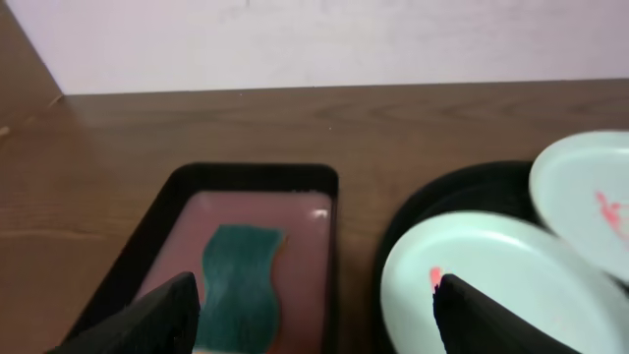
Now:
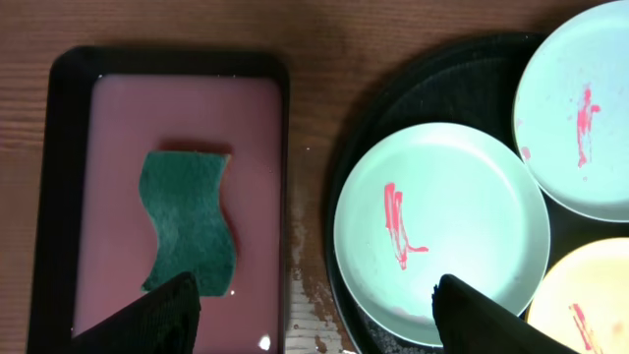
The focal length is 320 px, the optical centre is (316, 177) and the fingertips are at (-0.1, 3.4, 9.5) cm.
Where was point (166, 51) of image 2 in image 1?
[252, 166]
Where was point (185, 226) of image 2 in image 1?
[236, 281]
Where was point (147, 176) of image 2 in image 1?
[213, 243]
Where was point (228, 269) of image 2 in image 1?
[269, 329]
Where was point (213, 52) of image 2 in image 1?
[284, 166]
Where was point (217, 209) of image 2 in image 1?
[267, 277]
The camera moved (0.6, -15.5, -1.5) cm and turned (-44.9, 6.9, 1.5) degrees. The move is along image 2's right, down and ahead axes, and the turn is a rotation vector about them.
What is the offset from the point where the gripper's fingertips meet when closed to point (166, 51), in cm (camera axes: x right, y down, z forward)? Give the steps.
In image 1: (252, 166)
Lens distortion: small
With the camera's turn undone = (252, 166) rotated by (44.9, -6.9, -1.5) degrees = (162, -170)
Parallax in y = -170 - 51 = -221 px
Pixels from centre = -170 - 177 = -347 px
Depth = (focal length * move down - pixels from centre * move ahead) / parallax = (320 * (-15.5) - (-347) * (-1.5)) / (-221) = (-4960 - 520.5) / (-221) = -5480.5 / (-221) = 24.8 cm
Right of the camera ≈ -11.7 cm
Down from the camera ≈ -9.9 cm
From the fingertips = (right, down, depth) - fingertips = (-11.7, -9.9, 24.8) - (-0.1, 3.4, 9.5) = (-11.6, -13.3, 15.3) cm
Between the fingers? no
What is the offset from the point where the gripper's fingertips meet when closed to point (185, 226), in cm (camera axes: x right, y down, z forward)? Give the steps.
In image 1: (236, 281)
Lens distortion: small
With the camera's turn undone = (236, 281) rotated by (44.9, -6.9, -1.5) degrees = (184, 16)
Parallax in y = 16 - 226 = -210 px
Pixels from centre = 16 - 177 = -161 px
Depth = (focal length * move down - pixels from centre * move ahead) / parallax = (320 * (-15.5) - (-161) * (-1.5)) / (-210) = (-4960 - 241.5) / (-210) = -5201.5 / (-210) = 24.8 cm
Right of the camera = (x - centre x) * depth / focal length = (185 - 316) * 24.8 / 320 = -10.2 cm
Down from the camera = (y - centre y) * depth / focal length = (226 - 177) * 24.8 / 320 = 3.8 cm
From the fingertips = (right, down, depth) - fingertips = (-10.2, 3.8, 24.8) - (-0.1, 3.4, 9.5) = (-10.1, 0.4, 15.3) cm
Between the fingers? no
